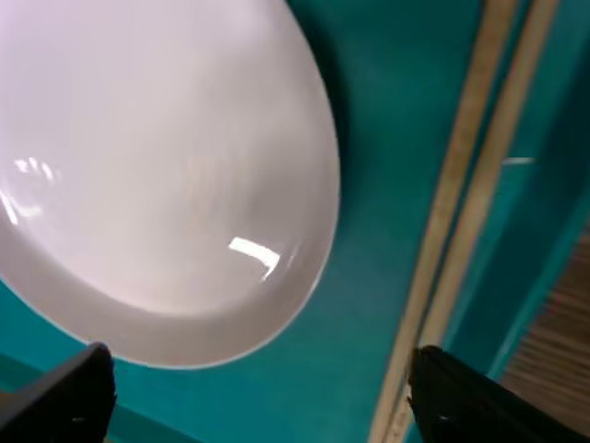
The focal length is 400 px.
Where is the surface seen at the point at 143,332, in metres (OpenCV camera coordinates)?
(-0.075, 0.055, 0.192)

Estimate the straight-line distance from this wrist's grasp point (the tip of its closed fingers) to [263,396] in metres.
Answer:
0.12

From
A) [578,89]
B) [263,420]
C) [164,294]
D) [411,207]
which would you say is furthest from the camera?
[263,420]

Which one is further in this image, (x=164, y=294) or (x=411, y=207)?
(x=164, y=294)

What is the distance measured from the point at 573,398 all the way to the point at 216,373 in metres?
0.15

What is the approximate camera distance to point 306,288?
0.15 meters

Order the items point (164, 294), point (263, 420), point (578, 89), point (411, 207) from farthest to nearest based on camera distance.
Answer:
point (263, 420) → point (164, 294) → point (411, 207) → point (578, 89)

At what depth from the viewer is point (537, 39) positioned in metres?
0.12

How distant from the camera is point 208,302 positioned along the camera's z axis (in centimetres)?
18.3

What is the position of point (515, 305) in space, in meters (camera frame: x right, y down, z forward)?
(0.074, 0.028, 0.140)

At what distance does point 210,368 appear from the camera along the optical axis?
209 mm

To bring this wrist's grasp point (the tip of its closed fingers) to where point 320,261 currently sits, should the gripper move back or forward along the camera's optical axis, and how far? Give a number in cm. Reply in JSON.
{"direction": "forward", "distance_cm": 5.4}

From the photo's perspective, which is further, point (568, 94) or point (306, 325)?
point (306, 325)

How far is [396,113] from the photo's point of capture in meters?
0.13

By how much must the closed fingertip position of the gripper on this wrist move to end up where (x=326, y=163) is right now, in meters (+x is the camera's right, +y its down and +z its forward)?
(0.019, -0.055, 0.045)

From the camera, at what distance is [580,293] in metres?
0.14

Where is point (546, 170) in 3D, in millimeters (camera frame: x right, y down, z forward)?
(75, -15, 126)

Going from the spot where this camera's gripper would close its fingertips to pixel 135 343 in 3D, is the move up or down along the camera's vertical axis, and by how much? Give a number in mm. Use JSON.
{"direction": "down", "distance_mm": 25}

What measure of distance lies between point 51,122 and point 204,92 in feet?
0.25

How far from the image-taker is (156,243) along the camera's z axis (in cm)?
17.7

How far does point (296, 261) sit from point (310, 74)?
7.0cm

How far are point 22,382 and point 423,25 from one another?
1.028ft

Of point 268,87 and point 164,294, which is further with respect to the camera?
point 164,294

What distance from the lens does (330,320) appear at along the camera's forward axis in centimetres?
17.3

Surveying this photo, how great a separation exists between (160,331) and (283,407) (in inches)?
2.91

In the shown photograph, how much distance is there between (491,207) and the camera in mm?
136

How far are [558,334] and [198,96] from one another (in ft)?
0.51
